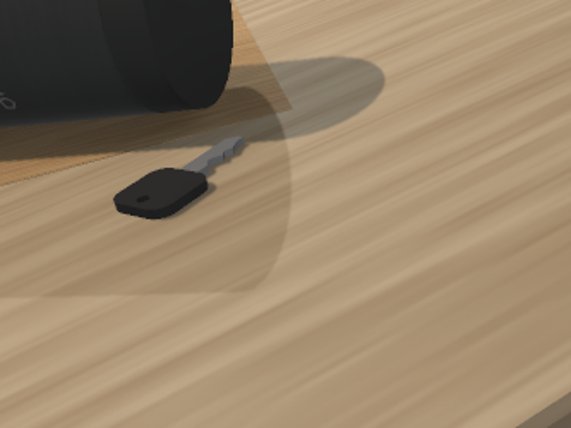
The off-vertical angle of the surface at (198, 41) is 0 degrees.
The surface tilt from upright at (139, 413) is 90 degrees.
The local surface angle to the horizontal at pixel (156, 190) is 1 degree.
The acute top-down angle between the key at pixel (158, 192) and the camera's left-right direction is 52 degrees.
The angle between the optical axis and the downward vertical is 63 degrees.
